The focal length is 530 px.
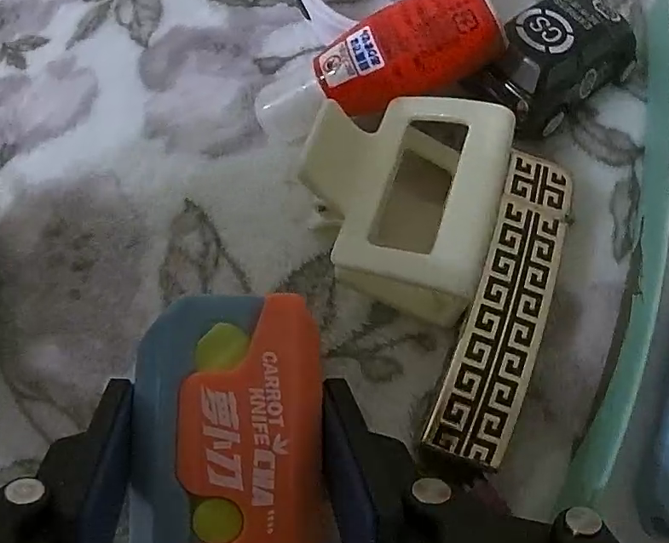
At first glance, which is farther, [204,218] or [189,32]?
[189,32]

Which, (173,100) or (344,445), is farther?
(173,100)

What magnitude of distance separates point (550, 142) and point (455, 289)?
7.4 centimetres

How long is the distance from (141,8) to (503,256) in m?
0.17

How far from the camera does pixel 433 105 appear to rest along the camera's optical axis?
12.8 cm

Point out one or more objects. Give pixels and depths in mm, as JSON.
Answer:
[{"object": "orange bottle", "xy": [412, 43], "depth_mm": 127}, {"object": "dark toy car", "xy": [566, 52], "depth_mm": 132}, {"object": "black-gold clip", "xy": [502, 328], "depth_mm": 119}, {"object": "teal-rimmed tray", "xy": [654, 199], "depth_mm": 121}]

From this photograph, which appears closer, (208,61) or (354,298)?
(354,298)

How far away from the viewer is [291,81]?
165 millimetres

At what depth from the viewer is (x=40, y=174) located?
161 millimetres

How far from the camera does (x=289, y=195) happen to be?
0.493 ft

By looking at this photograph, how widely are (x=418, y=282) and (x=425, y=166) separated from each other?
0.04m

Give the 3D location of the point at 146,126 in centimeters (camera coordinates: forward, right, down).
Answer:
(16.4, -6.2, -4.9)

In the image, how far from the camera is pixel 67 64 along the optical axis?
0.18m

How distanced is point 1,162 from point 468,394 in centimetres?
17.6

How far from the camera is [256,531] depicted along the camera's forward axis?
0.307ft

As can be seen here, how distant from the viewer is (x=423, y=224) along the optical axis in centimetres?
12.5

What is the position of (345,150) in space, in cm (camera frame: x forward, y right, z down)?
(12.7, 0.3, -3.0)

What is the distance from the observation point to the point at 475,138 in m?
0.12
